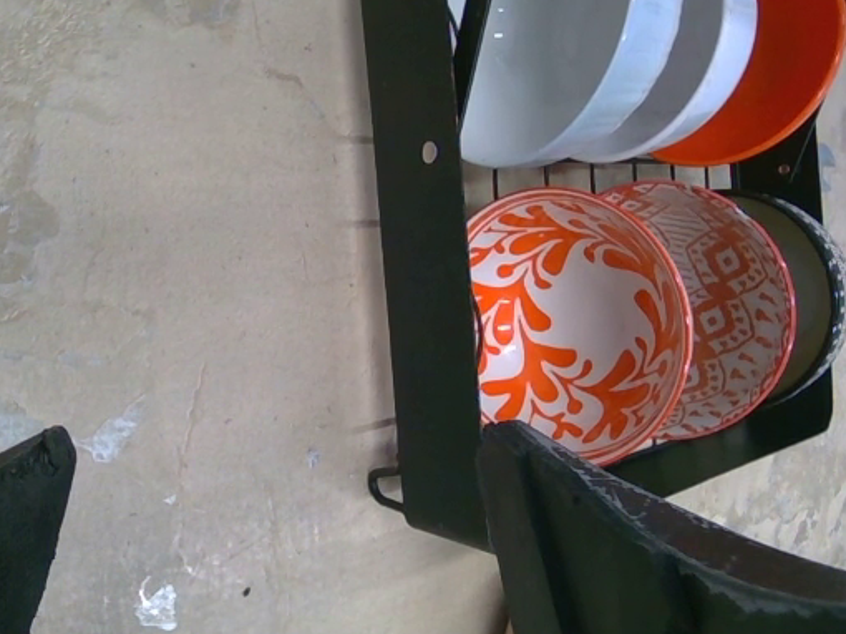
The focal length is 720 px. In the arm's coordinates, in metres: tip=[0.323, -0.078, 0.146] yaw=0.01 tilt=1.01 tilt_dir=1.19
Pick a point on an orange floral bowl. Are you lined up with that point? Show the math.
Orange floral bowl: at (722, 251)
Going straight down, the gripper lands at: (114, 404)
Offset right in the picture ≈ 0.240 m
Offset up in the picture ≈ 0.066 m
Picture right, in the arm's axes = (cos(yaw), sin(yaw)) = (cos(0.01), sin(0.01)) = (1.000, 0.010)
Picture up, in the arm's axes = (-sin(yaw), cos(yaw)) = (-0.010, 1.000)
Move = offset right * picture right + offset up * picture up = 0.240 * (1.000, 0.010) + 0.066 * (-0.010, 1.000) = (0.239, 0.068) m
Target = tip + move = (0.323, -0.078) + (0.239, 0.068) = (0.562, -0.010) m
Distance to move = sqrt(0.239^2 + 0.068^2) = 0.248 m
Lined up (within 0.02 m)? 0.248 >= 0.02, so no
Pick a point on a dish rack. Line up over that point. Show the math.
Dish rack: at (435, 190)
Going straight down, the gripper lands at: (114, 404)
Offset right in the picture ≈ 0.100 m
Offset up in the picture ≈ 0.080 m
Picture right, in the arm's axes = (cos(yaw), sin(yaw)) = (cos(0.01), sin(0.01)) = (1.000, 0.010)
Picture up, in the arm's axes = (-sin(yaw), cos(yaw)) = (-0.010, 1.000)
Move = offset right * picture right + offset up * picture up = 0.100 * (1.000, 0.010) + 0.080 * (-0.010, 1.000) = (0.099, 0.081) m
Target = tip + move = (0.323, -0.078) + (0.099, 0.081) = (0.422, 0.003) m
Distance to move = sqrt(0.099^2 + 0.081^2) = 0.128 m
Lined up already (within 0.02 m)? 0.128 >= 0.02, so no
